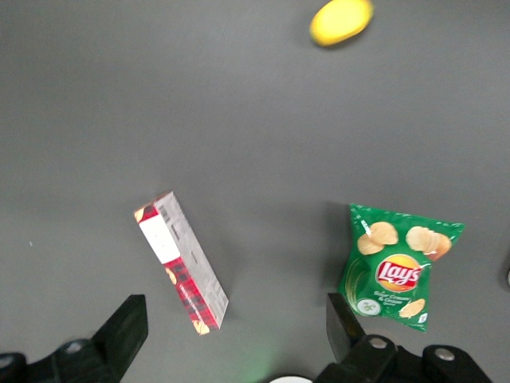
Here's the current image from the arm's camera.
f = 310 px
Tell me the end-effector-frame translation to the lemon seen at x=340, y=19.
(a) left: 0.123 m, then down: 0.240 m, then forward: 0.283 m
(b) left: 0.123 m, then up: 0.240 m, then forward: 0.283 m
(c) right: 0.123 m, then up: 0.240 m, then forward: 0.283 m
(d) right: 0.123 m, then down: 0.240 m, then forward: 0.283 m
(c)
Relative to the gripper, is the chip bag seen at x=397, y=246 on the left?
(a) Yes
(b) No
(b)
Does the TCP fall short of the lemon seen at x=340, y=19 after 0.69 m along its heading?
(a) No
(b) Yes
(a)
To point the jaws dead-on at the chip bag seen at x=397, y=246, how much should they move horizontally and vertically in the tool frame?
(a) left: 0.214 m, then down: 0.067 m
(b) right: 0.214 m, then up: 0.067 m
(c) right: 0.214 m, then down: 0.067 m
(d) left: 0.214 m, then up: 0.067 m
(c)
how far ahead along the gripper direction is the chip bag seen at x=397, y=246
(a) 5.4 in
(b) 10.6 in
(b)
